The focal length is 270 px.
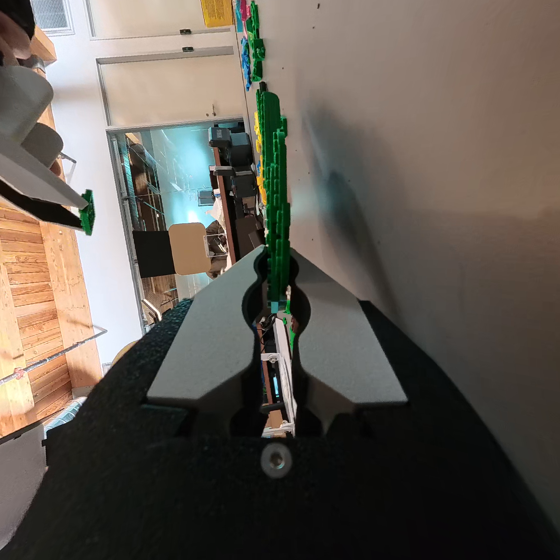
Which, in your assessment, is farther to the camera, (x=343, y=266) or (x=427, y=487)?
(x=343, y=266)

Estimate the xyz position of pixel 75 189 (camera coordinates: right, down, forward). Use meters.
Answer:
(-2.871, -1.280, 3.632)

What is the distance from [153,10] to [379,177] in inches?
217.51

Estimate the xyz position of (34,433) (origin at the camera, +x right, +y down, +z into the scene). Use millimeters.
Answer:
(-602, 373, 644)

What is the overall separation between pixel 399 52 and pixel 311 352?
0.084 meters

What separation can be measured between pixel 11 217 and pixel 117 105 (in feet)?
6.680

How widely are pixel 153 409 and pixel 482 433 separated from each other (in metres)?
0.073

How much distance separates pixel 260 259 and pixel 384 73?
7.7 centimetres

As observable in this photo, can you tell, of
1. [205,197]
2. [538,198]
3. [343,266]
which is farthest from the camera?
[205,197]

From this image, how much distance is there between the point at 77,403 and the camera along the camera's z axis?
8.814 ft

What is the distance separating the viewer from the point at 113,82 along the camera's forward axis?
3.646m

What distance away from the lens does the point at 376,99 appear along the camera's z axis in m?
0.083

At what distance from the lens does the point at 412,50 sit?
0.212 ft

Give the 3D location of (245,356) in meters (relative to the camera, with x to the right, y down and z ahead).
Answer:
(-0.010, 0.021, 0.074)

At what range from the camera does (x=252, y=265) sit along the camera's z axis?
11.4cm

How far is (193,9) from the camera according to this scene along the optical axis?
12.225 feet

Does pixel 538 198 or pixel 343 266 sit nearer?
pixel 538 198

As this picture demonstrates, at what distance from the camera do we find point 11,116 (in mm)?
129

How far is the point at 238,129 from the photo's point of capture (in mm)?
3979

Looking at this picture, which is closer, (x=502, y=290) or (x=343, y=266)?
(x=502, y=290)

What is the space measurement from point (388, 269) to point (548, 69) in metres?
0.059

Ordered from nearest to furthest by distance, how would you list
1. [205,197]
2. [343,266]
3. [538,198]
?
[538,198] → [343,266] → [205,197]

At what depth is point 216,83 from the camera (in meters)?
3.839
